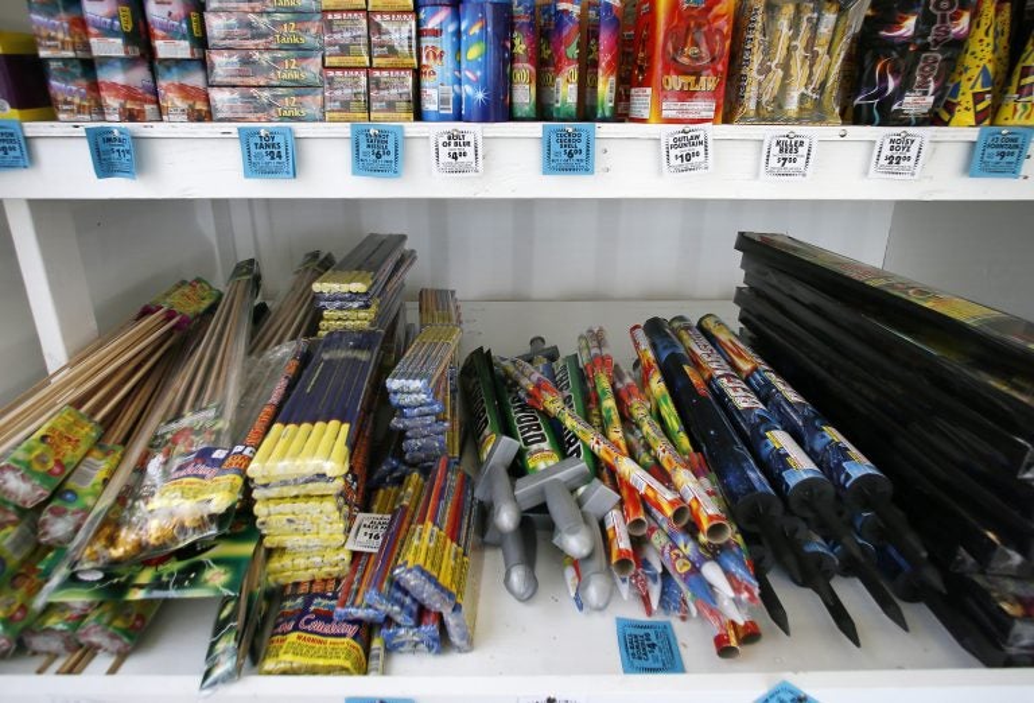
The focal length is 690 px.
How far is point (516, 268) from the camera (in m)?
1.389
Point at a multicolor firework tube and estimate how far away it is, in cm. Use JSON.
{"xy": [610, 418], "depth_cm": 96.5}
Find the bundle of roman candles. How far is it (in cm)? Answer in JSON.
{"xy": [318, 459], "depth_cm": 72.5}
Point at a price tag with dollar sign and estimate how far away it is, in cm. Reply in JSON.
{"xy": [900, 154], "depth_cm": 75.7}
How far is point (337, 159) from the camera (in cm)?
76.2
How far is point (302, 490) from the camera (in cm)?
73.6
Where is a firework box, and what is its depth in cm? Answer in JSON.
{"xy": [265, 30], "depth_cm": 77.6}
